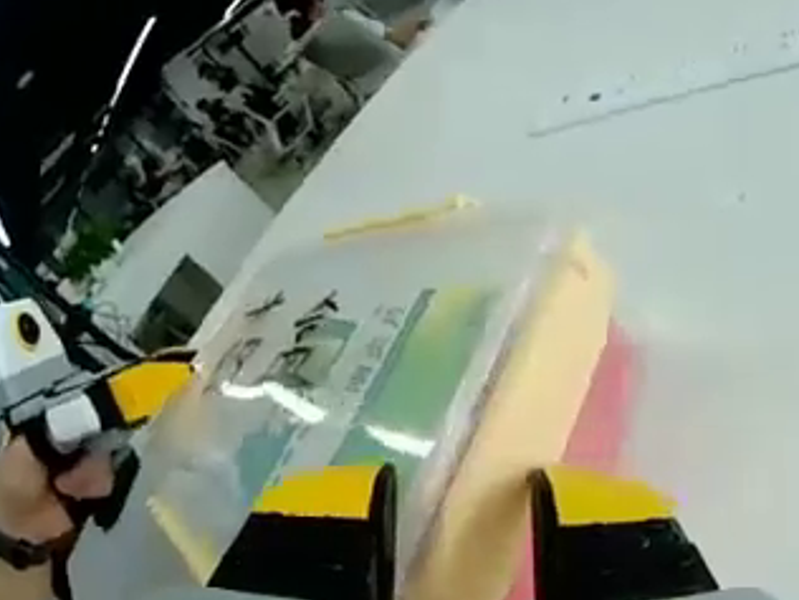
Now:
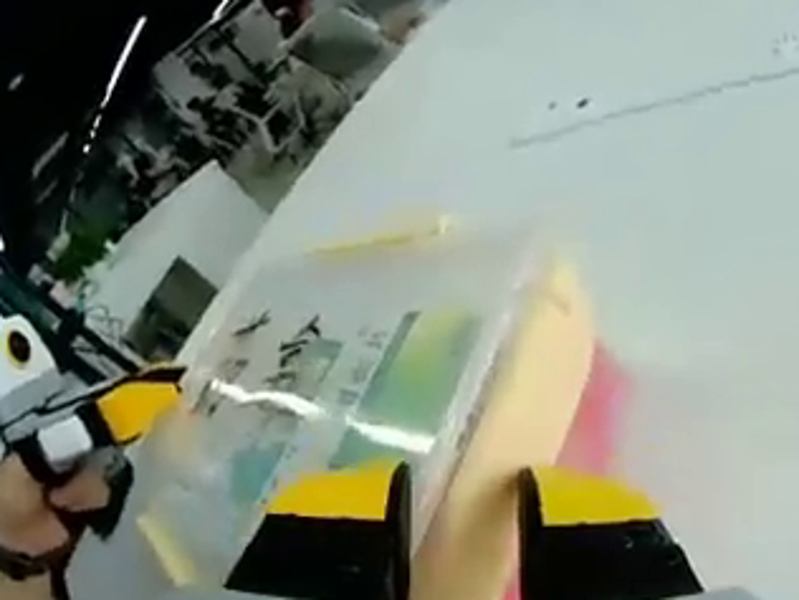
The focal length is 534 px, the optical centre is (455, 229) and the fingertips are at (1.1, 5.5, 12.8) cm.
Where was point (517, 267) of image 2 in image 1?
[540, 232]
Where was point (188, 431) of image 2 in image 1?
[197, 417]
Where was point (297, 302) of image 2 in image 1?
[311, 282]
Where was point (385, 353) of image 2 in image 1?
[401, 330]
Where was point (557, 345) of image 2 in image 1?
[573, 318]
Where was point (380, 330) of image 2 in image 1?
[396, 307]
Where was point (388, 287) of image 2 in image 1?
[404, 263]
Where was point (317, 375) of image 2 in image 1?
[330, 357]
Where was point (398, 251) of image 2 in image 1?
[415, 228]
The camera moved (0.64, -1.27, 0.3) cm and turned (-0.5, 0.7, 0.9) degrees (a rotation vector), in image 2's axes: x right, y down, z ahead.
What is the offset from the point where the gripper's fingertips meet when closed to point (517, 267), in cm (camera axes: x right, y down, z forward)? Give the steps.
Same point in image 1: (540, 232)
Lens distortion: small
Without the rotation = (540, 232) rotated by (0.5, -0.7, -0.9) degrees = (533, 226)
Parallax in y = 226 - 267 = -41 px
Pixels from centre = 226 - 229 = -3 px
Depth = (focal length * move down - pixels from centre * move ahead) / parallax = (534 * (-1.27) - (-3) * 0.3) / (-41) = (-678.18 - (-0.9)) / (-41) = -677.28 / (-41) = 16.5 cm
Right of the camera = (x - centre x) * depth / focal length = (517 - 455) * 16.5 / 534 = 1.9 cm
Down from the camera = (y - centre y) * depth / focal length = (267 - 229) * 16.5 / 534 = 1.2 cm
Offset = (right, down, depth) - fingertips = (1.9, 1.2, 16.5) - (1.1, 5.5, 12.8) = (0.8, -4.3, 3.7) cm
Between the fingers? no
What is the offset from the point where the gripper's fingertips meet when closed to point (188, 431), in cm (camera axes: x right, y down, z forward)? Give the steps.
Same point in image 1: (197, 417)
Lens distortion: too large to triangulate
Estimated depth: about 23.1 cm
Right of the camera: about -13.5 cm
Down from the camera: about 10.2 cm
Offset = (right, down, depth) - fingertips = (-13.5, 10.2, 23.1) - (1.1, 5.5, 12.8) = (-14.6, 4.7, 10.3) cm
Between the fingers? no
